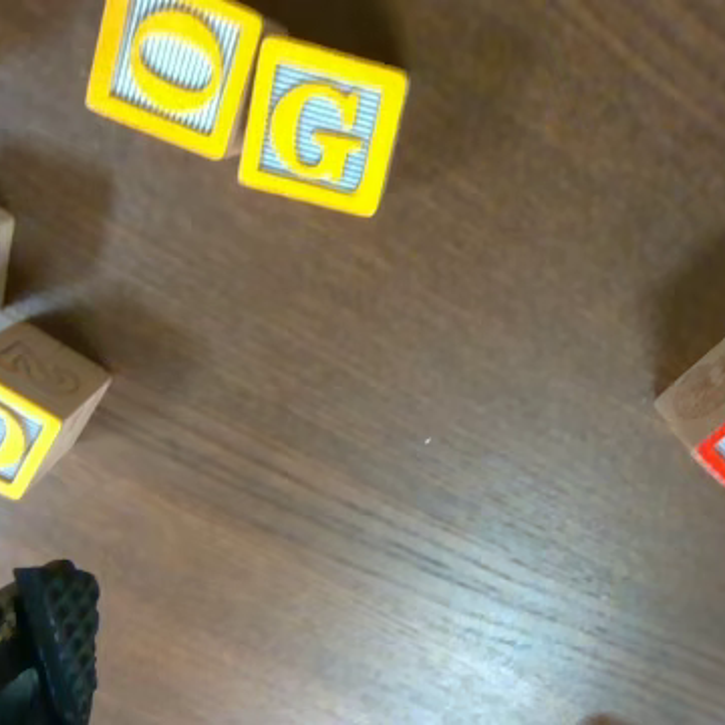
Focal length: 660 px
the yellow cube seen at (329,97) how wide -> 3.1 cm
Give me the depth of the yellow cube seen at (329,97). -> 13.8 cm
